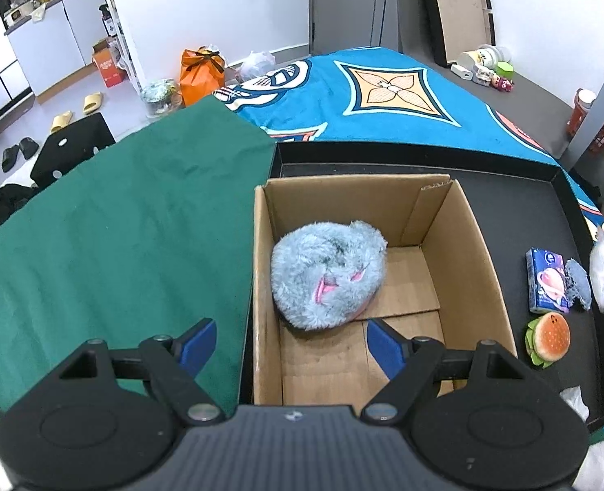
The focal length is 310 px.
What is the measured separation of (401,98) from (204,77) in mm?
951

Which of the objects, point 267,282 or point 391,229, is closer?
point 267,282

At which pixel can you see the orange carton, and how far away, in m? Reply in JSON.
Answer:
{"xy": [109, 67], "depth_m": 1.338}

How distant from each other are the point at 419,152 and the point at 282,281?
247 mm

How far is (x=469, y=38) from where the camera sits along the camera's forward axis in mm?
609

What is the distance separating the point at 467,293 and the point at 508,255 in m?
0.140

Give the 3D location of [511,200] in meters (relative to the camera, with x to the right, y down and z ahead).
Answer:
(0.272, -0.059, 0.324)

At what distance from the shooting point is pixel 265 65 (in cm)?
116.7

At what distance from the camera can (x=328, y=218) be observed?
0.802ft

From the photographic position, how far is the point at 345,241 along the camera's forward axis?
21.6 cm

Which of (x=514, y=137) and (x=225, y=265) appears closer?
(x=225, y=265)

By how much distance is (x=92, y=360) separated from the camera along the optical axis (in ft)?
0.247

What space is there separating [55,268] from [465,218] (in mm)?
451

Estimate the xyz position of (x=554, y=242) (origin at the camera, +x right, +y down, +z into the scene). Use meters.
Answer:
(0.325, -0.006, 0.290)

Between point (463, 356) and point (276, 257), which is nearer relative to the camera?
point (463, 356)

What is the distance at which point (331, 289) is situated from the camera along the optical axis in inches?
8.03

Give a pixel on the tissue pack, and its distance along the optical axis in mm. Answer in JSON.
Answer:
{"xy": [547, 279], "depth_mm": 244}

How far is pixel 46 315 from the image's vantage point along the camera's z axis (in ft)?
0.868

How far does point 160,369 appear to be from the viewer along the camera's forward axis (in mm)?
74
